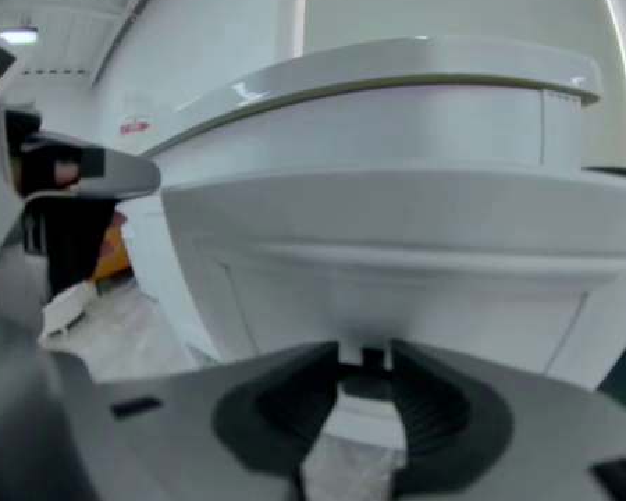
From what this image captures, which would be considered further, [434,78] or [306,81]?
[306,81]

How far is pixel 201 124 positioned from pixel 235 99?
88 millimetres

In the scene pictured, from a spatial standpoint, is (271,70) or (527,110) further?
(271,70)

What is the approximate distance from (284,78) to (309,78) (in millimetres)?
35

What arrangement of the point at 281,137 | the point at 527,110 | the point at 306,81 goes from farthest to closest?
1. the point at 281,137
2. the point at 306,81
3. the point at 527,110

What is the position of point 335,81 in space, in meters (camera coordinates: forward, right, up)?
(0.185, 0.016, 0.180)

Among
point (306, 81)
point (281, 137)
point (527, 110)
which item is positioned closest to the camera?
point (527, 110)

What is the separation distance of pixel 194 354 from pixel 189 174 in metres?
0.688

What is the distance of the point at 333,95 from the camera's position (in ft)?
0.665

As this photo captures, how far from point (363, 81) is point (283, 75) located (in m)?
0.101

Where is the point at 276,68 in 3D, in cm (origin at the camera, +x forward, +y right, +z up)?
(20.8, -5.7, 21.7)

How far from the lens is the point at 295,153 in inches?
9.96

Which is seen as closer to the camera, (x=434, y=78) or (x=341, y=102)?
(x=434, y=78)

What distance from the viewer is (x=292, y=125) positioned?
24.1 cm

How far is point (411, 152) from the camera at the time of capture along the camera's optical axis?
0.607 ft

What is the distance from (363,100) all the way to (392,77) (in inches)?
1.59

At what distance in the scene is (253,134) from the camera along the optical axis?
0.274 m

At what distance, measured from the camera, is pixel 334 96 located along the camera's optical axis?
203 mm

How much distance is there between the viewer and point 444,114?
0.154 metres

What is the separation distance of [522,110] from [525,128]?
1.9 cm

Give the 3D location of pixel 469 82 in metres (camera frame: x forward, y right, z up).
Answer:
(0.128, 0.142, 0.166)

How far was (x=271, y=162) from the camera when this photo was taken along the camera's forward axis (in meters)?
0.275

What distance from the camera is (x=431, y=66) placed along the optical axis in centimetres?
13.5
